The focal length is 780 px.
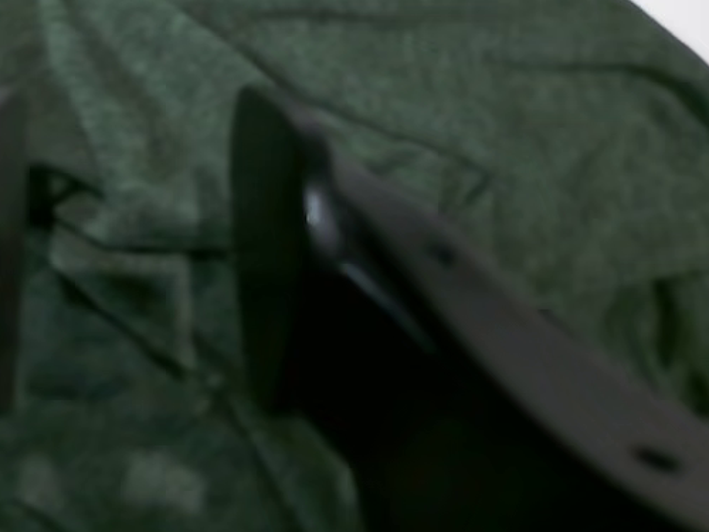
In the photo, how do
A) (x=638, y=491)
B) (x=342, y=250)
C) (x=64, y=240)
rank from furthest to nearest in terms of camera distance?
(x=64, y=240) → (x=342, y=250) → (x=638, y=491)

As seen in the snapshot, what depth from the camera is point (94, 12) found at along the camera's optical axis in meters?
0.160

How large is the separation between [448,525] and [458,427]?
11 mm

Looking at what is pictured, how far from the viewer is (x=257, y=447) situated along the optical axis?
180 millimetres

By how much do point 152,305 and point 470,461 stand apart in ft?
0.364

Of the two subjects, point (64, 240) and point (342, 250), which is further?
point (64, 240)

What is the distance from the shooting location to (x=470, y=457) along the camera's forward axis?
0.241ft

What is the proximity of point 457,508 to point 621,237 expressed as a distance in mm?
114

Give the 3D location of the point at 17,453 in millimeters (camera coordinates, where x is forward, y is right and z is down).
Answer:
(173, -78, 44)

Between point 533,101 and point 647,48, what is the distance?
0.024m

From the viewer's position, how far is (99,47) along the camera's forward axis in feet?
0.528

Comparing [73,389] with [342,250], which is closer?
[342,250]

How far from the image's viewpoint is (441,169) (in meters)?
0.174

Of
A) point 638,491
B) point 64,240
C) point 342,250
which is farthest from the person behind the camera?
point 64,240

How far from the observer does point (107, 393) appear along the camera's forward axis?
174 mm

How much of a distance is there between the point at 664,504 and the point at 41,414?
0.149 m

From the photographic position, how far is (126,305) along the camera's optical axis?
0.169 m

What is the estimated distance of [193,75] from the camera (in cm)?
16.5

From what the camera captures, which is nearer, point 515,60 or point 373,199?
point 373,199

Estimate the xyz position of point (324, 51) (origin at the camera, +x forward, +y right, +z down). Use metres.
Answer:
(0.171, -0.007, -0.047)

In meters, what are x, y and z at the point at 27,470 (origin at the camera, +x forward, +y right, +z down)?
(0.174, -0.076, 0.048)

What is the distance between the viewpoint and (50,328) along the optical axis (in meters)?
0.170

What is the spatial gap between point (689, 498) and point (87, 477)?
148 millimetres
